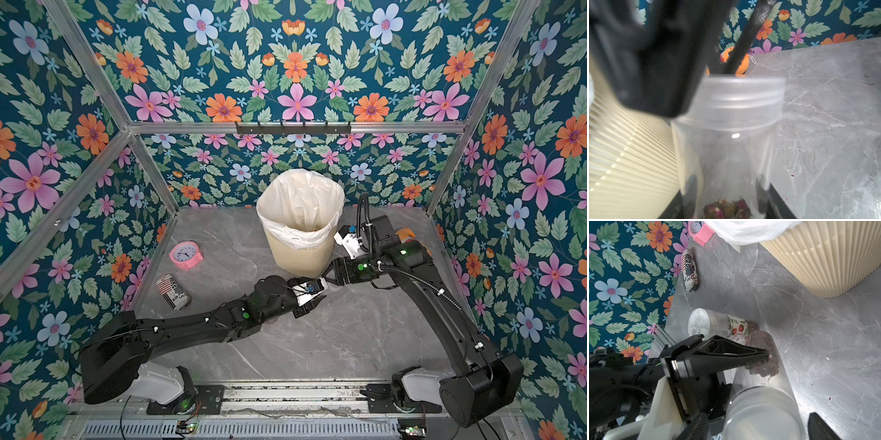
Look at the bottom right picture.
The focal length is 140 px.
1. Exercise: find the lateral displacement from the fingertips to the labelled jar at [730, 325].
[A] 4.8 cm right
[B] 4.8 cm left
[B] 4.8 cm left
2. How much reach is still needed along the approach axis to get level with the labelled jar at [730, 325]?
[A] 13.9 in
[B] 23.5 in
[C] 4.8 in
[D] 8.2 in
[D] 8.2 in
